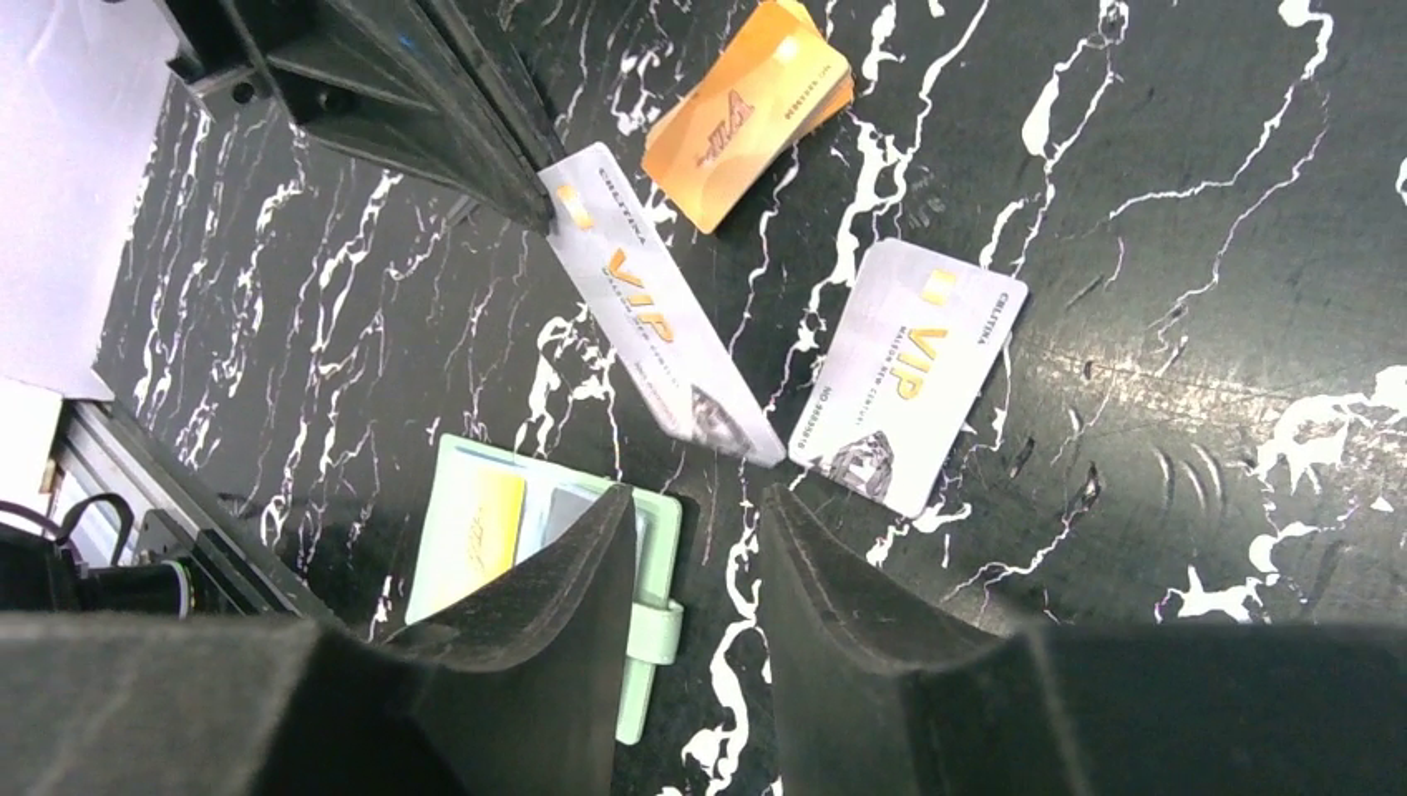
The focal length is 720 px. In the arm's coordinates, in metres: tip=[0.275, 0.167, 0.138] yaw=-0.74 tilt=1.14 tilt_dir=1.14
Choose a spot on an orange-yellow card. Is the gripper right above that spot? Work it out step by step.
Orange-yellow card: pixel (764, 92)
Where the gripper would land: (884, 509)
Gap right in the picture ≈ -0.038 m
Gap up in the picture ≈ 0.167 m
Picture right, in the arm's axes = (cos(yaw), sin(yaw)) = (cos(-0.74), sin(-0.74)) = (0.738, -0.674)
Picture up, in the arm's axes = (-sin(yaw), cos(yaw)) = (0.674, 0.738)
Move = gap right · picture right + gap up · picture up = -0.038 · (0.738, -0.674) + 0.167 · (0.674, 0.738) = (0.085, 0.149) m
New position = tip + move = (0.275, 0.167) + (0.085, 0.149) = (0.360, 0.316) m
Length of the move = √(0.085² + 0.149²) = 0.172 m
Lined up (within 0.02 m)? 0.172 ≥ 0.02, so no
